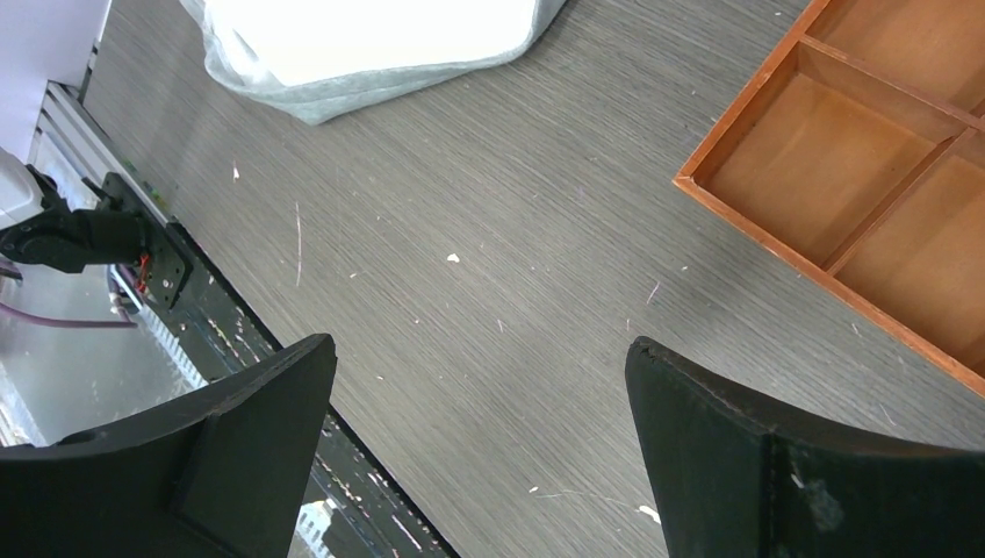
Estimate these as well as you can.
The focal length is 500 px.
Moving straight along its axis, the tool tip reaches the level of the wooden tray at pixel x=743, y=221 after 0.107 meters.
Relative to the jaws, the side-to-side position of the wooden tray at pixel x=743, y=221 is 0.136 meters to the right.
